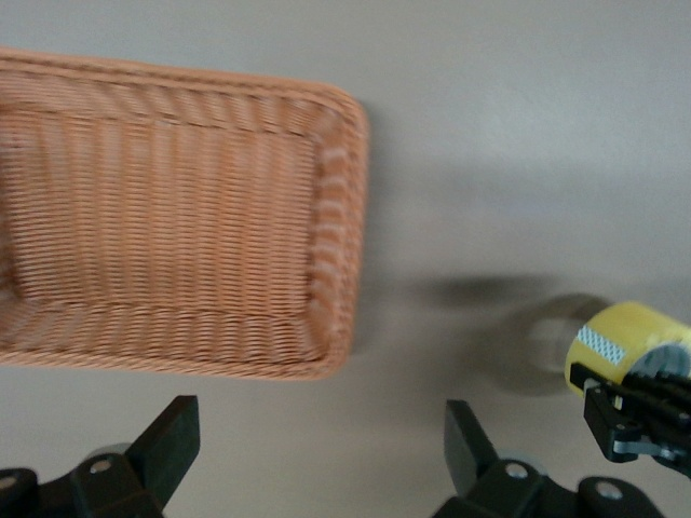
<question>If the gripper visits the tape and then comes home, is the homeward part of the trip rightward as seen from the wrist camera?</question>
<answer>no</answer>
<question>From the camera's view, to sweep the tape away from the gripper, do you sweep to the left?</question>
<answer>no</answer>
